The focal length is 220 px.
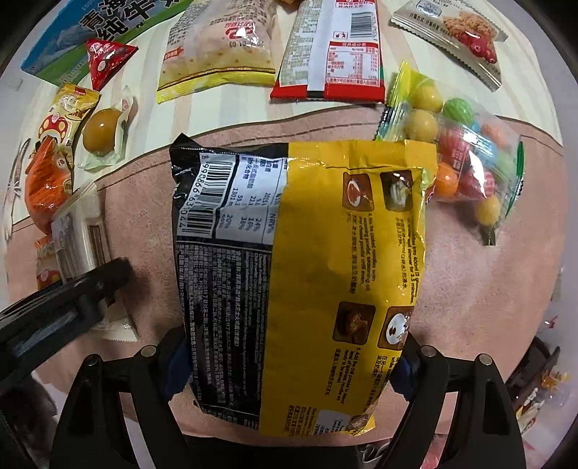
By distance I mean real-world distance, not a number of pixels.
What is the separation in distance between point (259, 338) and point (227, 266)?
26mm

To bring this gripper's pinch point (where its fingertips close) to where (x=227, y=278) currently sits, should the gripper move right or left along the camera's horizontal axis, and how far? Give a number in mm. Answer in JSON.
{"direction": "left", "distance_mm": 19}

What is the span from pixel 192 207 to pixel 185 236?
1.1cm

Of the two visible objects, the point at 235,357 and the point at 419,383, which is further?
the point at 235,357

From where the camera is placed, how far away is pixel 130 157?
0.116 metres

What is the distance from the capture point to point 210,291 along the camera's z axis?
0.068m

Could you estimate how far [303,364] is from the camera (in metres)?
0.064

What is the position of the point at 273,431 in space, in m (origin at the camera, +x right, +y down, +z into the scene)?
(-0.005, 0.076, 0.067)

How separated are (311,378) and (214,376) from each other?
0.036 m

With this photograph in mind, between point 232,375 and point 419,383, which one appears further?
point 232,375

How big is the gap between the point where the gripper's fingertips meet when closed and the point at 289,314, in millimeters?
64

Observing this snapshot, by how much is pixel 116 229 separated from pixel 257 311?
0.123 m

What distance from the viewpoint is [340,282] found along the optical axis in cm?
6.5

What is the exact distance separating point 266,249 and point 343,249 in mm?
24

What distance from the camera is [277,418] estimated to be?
67mm

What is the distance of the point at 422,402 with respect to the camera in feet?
0.127

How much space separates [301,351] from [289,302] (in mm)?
17

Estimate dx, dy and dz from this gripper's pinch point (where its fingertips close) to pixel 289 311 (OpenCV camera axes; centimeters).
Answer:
(0.1, -1.6, -6.2)

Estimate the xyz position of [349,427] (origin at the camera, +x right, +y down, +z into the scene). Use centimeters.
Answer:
(2.5, 7.0, 6.2)

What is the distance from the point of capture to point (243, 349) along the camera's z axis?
0.068 meters

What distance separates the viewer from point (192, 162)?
0.077 m

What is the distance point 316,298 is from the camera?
67mm

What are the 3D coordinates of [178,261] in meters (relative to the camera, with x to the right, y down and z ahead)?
(-0.035, 0.005, 0.069)
